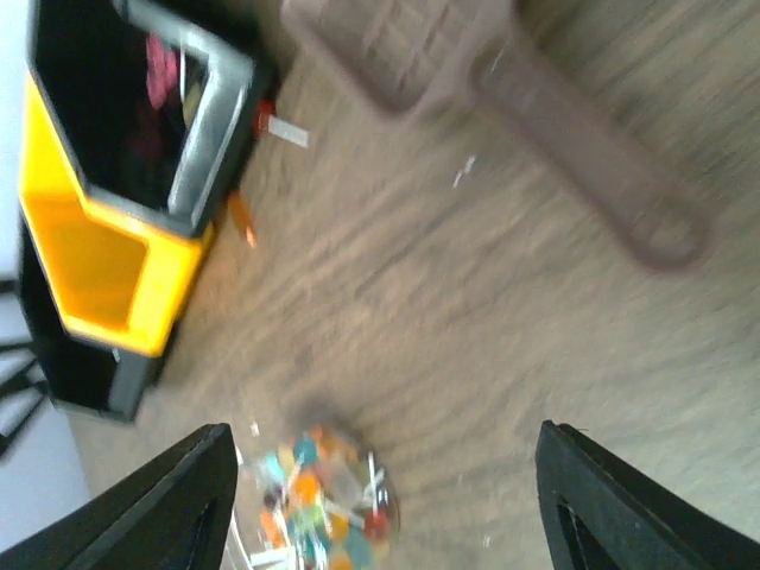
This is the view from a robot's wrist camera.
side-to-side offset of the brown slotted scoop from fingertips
1.3 cm to the right.

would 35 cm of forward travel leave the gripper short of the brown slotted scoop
No.

